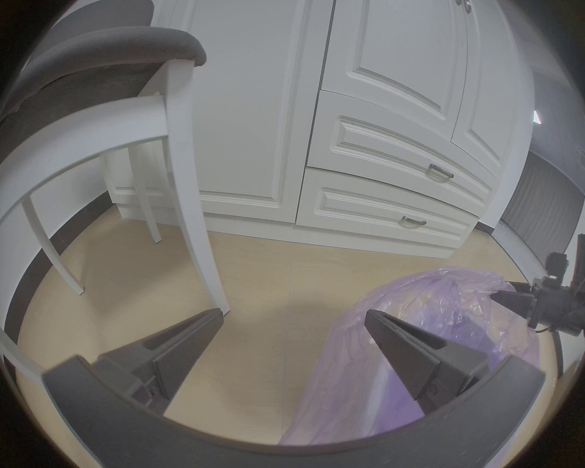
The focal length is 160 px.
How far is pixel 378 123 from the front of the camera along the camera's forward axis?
0.295 metres

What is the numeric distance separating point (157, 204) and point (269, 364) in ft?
1.976

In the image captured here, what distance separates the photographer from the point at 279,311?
345 millimetres

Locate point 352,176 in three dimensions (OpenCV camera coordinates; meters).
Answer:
(0.156, -0.154, 0.386)

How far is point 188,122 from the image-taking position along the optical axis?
111 millimetres

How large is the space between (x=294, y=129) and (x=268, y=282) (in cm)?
38.5

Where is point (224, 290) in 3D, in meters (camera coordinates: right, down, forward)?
(-0.172, 0.141, 0.368)

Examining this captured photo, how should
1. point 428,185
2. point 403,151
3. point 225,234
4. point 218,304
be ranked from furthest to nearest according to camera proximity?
point 225,234
point 428,185
point 403,151
point 218,304

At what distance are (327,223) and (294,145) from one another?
248 millimetres

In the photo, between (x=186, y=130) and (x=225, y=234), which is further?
(x=225, y=234)

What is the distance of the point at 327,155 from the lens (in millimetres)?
355

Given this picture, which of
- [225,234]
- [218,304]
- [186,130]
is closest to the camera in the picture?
[186,130]

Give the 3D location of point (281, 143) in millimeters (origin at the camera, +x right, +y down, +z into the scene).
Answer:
(-26, -218, 344)

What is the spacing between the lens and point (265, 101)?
28.4cm

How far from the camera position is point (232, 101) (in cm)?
28.1

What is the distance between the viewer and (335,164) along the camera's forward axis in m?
0.369

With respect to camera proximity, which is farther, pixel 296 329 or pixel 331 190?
pixel 331 190

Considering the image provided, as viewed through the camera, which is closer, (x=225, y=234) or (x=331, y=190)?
(x=331, y=190)

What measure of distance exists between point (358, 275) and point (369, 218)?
0.184 m

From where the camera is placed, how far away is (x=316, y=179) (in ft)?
1.310

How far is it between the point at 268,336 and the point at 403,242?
55.8cm

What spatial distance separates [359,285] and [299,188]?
0.326 meters

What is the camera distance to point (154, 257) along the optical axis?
15.53 inches
